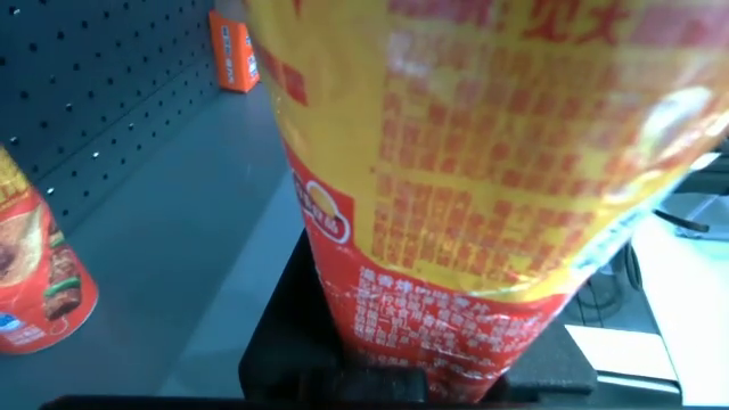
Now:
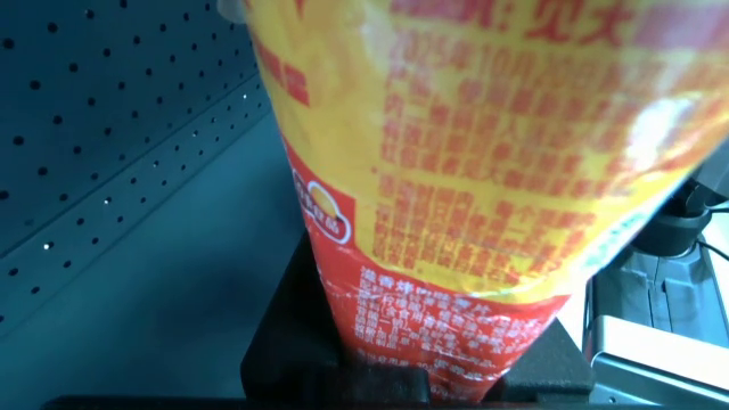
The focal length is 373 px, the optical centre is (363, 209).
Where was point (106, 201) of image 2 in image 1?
out of view
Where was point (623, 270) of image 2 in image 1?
hidden
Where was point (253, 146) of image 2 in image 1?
[120, 207]
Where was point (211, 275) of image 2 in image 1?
[59, 390]
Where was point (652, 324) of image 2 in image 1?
[583, 322]
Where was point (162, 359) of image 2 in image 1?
out of view
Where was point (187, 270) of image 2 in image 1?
[23, 393]
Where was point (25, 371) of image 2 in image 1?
out of view
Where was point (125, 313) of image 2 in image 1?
out of view
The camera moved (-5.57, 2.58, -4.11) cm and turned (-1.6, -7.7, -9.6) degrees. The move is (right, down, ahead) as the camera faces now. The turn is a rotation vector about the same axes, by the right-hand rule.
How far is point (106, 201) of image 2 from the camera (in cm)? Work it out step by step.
Match in image 1: out of view, so can't triangulate
Estimated depth ≈ 31.5 cm
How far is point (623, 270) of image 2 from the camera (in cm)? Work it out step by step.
Match in image 1: hidden, so can't triangulate
Estimated depth ≈ 45.1 cm
